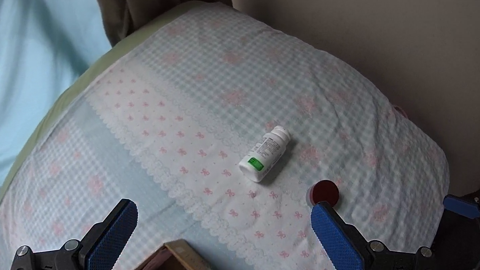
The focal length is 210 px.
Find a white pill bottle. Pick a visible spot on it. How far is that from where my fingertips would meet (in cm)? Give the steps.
Where the fingertips would meet: pixel (224, 197), depth ≈ 13.1 cm
White pill bottle: pixel (263, 156), depth ≈ 34.3 cm
Ahead = object depth - fingertip depth = 34.3 - 13.1 = 21.2 cm
Right of the fingertips ≈ 6.4 cm
Down from the fingertips ≈ -1.3 cm
Distance = √(ahead² + right² + down²) = √(21.2² + 6.4² + (-1.3)²) = 22.2 cm
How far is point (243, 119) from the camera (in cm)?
41.9
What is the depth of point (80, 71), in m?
0.684
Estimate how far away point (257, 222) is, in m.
0.348
